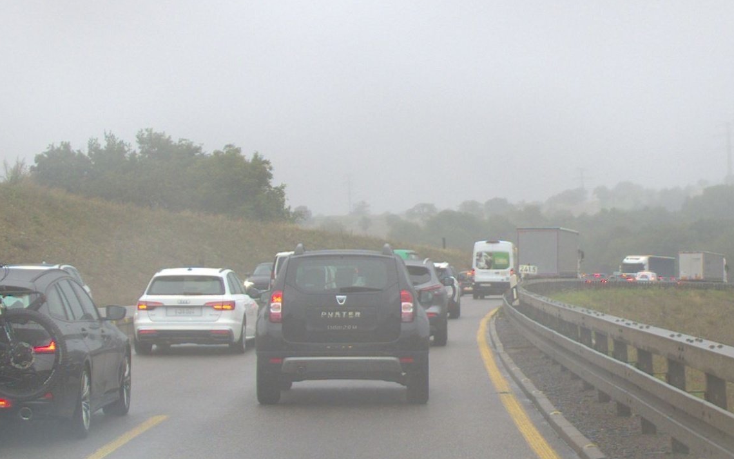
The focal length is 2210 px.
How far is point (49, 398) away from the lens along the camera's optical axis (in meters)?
17.2

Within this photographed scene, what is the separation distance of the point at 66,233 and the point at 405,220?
5875mm

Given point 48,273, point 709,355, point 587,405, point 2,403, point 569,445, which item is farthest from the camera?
point 587,405

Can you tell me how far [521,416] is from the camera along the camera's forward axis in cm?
2162

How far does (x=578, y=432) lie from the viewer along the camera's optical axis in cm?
1863

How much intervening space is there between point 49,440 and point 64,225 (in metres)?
1.71

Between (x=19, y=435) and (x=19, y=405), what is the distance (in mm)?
450

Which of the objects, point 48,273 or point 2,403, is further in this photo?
point 48,273

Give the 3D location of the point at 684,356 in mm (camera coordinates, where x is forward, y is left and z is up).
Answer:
(15529, -2234, -891)

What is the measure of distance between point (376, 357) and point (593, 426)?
3430 millimetres

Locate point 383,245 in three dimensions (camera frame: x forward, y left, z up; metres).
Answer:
(22.05, -0.16, -0.16)

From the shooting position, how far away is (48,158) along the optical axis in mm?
16825

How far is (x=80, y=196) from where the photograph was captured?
1683 centimetres

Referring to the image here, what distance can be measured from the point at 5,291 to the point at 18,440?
1125mm

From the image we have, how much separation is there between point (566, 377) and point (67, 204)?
10979 millimetres

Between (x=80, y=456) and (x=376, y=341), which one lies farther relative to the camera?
(x=376, y=341)

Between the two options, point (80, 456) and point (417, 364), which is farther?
point (417, 364)

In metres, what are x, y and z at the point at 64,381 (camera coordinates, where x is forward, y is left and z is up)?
(16.79, 2.30, -1.15)

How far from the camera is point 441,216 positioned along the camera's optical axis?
22.0m

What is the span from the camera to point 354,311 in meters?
22.1

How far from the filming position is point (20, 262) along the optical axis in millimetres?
16763

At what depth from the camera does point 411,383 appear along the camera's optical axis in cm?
2228

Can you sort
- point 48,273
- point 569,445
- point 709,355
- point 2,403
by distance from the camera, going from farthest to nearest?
1. point 48,273
2. point 569,445
3. point 2,403
4. point 709,355
